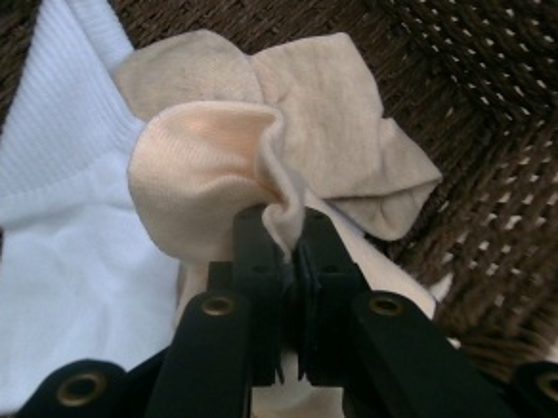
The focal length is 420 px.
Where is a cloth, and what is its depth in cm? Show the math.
Position in the image: (364, 167)
Edge pixels: (169, 38), (440, 175)
Apparent size = √((440 − 169)² + (175 − 38)²) = 304 px
True size ≈ 15.4 cm
Depth = focal length × true size / apparent size = 420 × 15.4 / 304 = 21.3 cm
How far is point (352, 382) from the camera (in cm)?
7.7
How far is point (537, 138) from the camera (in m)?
0.209
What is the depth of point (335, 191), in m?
0.206
